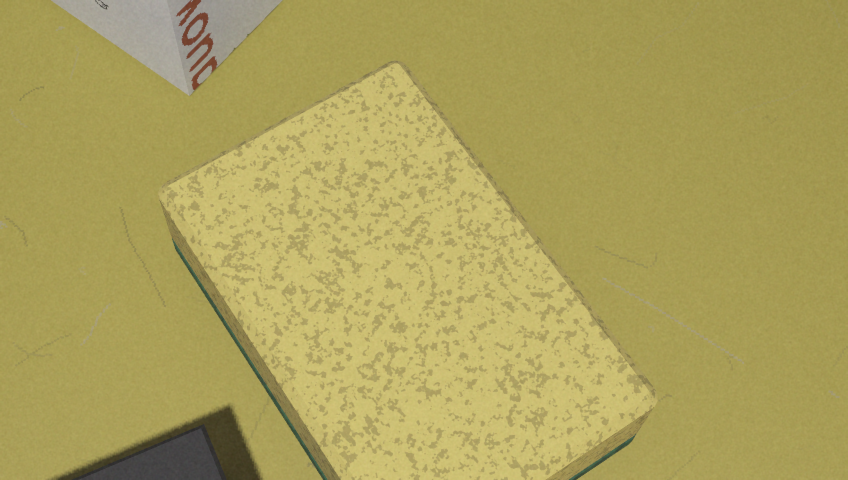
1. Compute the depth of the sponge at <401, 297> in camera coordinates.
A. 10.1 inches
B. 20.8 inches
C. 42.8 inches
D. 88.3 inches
A.
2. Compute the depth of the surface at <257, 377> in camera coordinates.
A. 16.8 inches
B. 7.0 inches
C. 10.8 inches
C.
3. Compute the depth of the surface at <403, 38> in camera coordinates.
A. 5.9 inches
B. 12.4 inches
B.
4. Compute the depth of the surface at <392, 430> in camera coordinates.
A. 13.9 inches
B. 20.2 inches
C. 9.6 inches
C.
